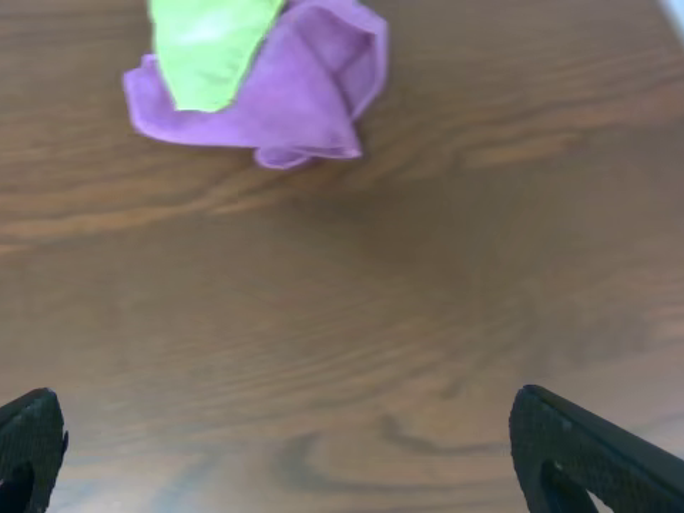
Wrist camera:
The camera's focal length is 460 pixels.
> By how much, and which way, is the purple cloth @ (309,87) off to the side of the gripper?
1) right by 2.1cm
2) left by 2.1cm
1
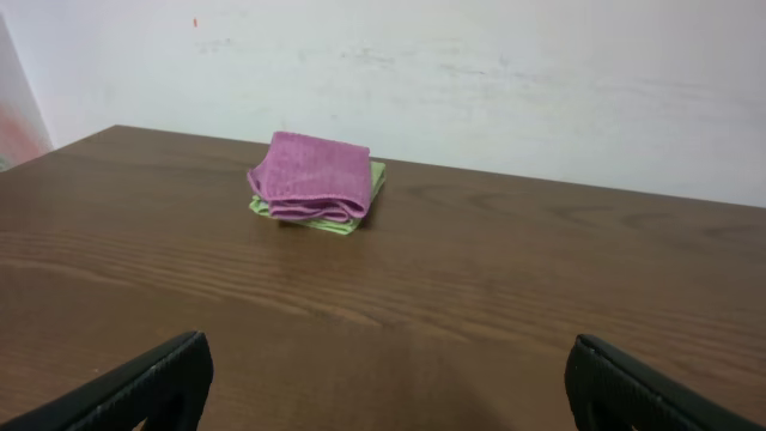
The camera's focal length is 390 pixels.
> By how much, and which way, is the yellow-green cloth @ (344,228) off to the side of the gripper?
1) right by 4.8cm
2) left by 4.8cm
2
